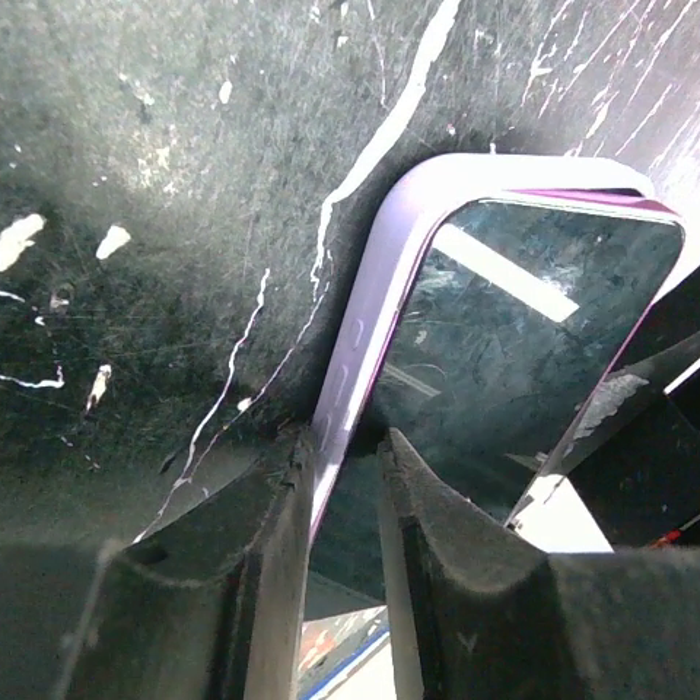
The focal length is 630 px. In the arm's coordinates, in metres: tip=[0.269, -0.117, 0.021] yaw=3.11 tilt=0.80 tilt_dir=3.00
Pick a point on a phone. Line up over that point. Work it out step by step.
Phone: pixel (524, 248)
Going straight down, the gripper lands at: (341, 431)
Error right in the image ≈ 0.039 m
Error up in the image ≈ 0.041 m
Image right, in the arm's axes = (cos(yaw), sin(yaw)) = (cos(3.11), sin(3.11)) = (-1.000, 0.032)
Image up, in the arm's axes = (-sin(yaw), cos(yaw)) = (-0.032, -1.000)
Move = error right × image right + error up × image up = 0.039 × (-1.000, 0.032) + 0.041 × (-0.032, -1.000) = (-0.040, -0.040) m
Target = tip + move = (0.269, -0.117) + (-0.040, -0.040) = (0.229, -0.157) m
Length of the move = √((-0.040)² + (-0.040)²) = 0.057 m
Lined up to begin with (within 0.02 m)? 0.057 ≥ 0.02, so no
